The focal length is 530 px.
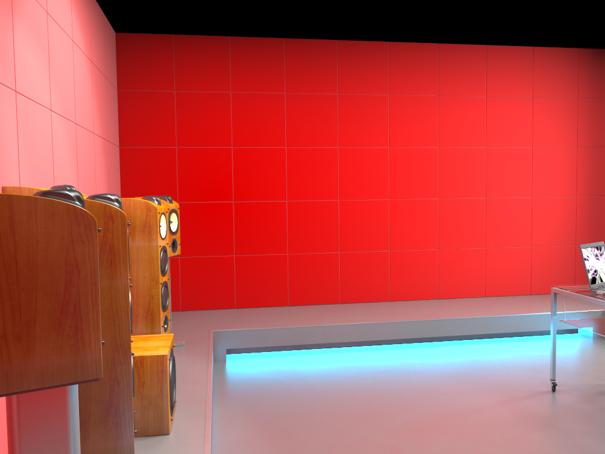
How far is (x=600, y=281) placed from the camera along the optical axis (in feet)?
10.6

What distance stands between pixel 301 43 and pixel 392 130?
46.6 inches

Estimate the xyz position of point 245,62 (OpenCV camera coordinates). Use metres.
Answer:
(-0.52, -1.50, 4.90)

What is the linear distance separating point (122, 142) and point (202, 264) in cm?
130

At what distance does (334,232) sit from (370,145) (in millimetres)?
904

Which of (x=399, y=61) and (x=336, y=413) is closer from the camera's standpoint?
(x=336, y=413)

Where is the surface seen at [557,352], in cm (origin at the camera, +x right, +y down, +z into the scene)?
(206, 102, 432)

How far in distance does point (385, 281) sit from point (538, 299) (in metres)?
1.52

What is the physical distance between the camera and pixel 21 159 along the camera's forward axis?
234 cm

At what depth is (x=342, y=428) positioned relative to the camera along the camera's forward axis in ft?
9.73

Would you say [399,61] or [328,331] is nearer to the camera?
[328,331]

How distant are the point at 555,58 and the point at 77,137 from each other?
15.1ft

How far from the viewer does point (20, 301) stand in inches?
42.6

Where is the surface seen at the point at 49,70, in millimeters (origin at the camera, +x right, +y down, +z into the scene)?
(-1314, -814, 2782)

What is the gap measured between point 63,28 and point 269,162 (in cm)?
226

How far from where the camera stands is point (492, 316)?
4552mm

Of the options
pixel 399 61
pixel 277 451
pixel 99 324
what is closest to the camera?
pixel 99 324

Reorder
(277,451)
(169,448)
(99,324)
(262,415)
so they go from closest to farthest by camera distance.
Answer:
(99,324) → (169,448) → (277,451) → (262,415)

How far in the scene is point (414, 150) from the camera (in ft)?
17.1

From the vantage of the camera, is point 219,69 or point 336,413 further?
point 219,69

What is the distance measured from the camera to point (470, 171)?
5.30 meters

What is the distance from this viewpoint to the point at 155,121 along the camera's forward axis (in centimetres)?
480

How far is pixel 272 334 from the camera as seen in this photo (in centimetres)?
426
